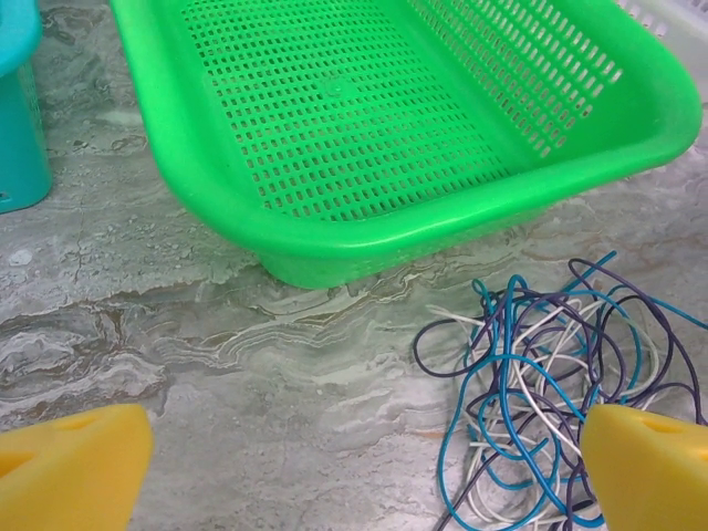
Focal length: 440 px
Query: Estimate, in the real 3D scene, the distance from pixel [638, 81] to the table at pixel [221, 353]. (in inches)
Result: Approximately 10.4 inches
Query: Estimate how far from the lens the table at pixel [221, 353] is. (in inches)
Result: Approximately 8.4 inches
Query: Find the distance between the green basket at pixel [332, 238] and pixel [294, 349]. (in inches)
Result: Approximately 3.8 inches
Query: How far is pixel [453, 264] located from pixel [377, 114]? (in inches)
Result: Approximately 5.0 inches
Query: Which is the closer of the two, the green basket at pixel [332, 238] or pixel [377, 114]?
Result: The green basket at pixel [332, 238]
